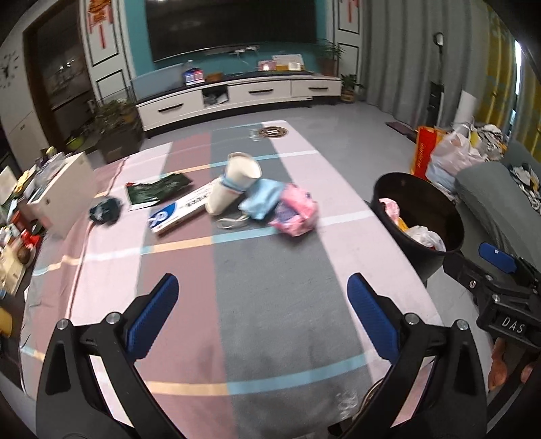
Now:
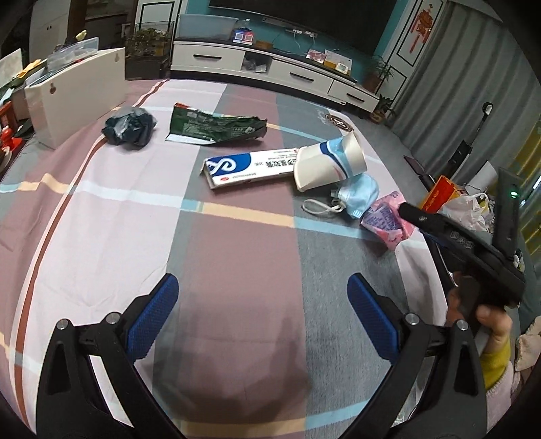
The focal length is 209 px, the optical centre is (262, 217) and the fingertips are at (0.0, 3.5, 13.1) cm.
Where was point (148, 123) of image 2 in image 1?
[113, 204]
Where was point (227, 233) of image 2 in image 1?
[167, 261]
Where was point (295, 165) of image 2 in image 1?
[208, 197]
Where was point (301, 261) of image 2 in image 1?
[215, 267]
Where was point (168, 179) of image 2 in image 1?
[132, 237]
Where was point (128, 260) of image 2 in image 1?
[116, 292]
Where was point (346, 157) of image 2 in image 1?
[229, 179]
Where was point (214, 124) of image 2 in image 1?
[153, 188]
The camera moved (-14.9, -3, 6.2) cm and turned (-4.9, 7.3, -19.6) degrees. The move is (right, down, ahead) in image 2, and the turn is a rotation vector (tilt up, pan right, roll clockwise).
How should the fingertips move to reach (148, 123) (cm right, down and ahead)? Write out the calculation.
Match in image 1: (113, 204)
Lens distortion: too large to triangulate
Estimated depth: about 22.2 cm
Right of the camera: about -14.8 cm
Down from the camera: about -12.3 cm
From the fingertips = (right, down, depth) - fingertips = (-14.8, -12.3, 22.2) - (0.0, 3.5, 13.1) = (-14.8, -15.8, 9.1) cm
If I closed now, would that point be between the fingertips? no
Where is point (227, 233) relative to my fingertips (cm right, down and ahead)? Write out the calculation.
Match in image 1: (167, 261)
Lens distortion: too large to triangulate
Estimated depth: about 19.7 cm
Right of the camera = (x - centre x) * depth / focal length = (227 - 262) * 19.7 / 209 = -3.3 cm
Down from the camera = (y - centre y) * depth / focal length = (233 - 217) * 19.7 / 209 = 1.5 cm
From the fingertips = (right, down, depth) - fingertips = (-3.3, 1.5, 19.7) - (0.0, 3.5, 13.1) = (-3.3, -2.0, 6.6) cm
If I closed now, would that point be between the fingertips? no
